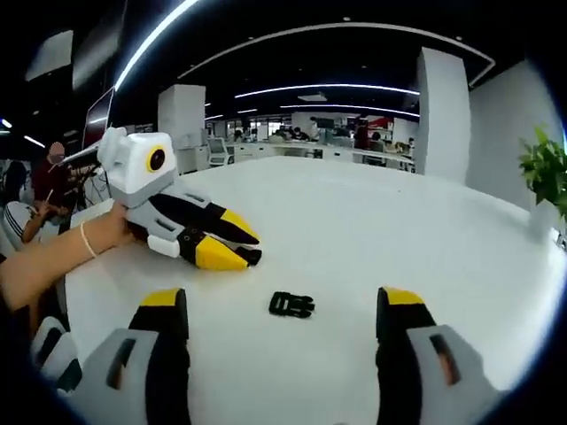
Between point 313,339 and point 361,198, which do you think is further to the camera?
point 361,198

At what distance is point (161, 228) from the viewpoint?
15.0cm

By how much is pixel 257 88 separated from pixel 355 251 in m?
5.558

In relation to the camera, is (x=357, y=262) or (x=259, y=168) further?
(x=259, y=168)

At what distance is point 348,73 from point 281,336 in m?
4.783

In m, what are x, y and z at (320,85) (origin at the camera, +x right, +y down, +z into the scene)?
(0.948, -3.200, 3.882)

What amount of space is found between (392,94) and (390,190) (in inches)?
195.49

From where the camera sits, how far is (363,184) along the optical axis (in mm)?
542

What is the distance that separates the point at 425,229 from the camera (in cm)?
26.2

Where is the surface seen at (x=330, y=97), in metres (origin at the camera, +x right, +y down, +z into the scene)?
(1.381, -3.343, 4.622)

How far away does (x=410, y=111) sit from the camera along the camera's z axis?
12.089 feet

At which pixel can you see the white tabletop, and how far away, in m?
(372, 240), 0.236 m

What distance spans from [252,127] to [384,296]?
610.8cm

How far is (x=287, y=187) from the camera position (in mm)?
475

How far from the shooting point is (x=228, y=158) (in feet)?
10.212

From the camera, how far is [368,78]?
3217mm

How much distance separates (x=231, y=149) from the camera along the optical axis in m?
3.195

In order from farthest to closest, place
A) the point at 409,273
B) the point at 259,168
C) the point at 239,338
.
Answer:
1. the point at 259,168
2. the point at 409,273
3. the point at 239,338
